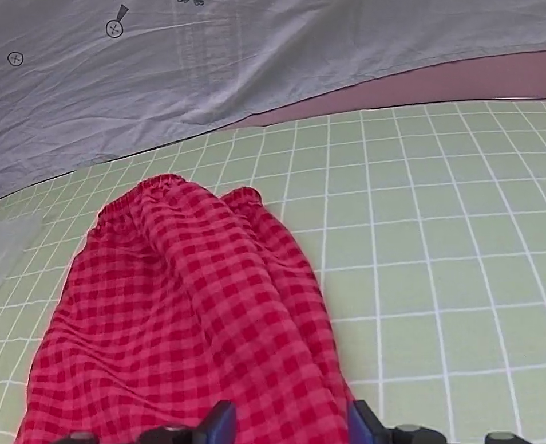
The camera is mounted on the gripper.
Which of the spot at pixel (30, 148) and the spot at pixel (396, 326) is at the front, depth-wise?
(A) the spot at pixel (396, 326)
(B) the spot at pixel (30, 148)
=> (A) the spot at pixel (396, 326)
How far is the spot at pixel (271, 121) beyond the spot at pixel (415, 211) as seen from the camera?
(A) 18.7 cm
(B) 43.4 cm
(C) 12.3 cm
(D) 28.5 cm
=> (A) 18.7 cm
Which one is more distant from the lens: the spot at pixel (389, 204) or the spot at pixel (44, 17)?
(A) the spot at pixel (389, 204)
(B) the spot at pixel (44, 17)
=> (B) the spot at pixel (44, 17)
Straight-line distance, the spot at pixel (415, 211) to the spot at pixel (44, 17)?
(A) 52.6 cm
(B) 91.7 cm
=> (A) 52.6 cm
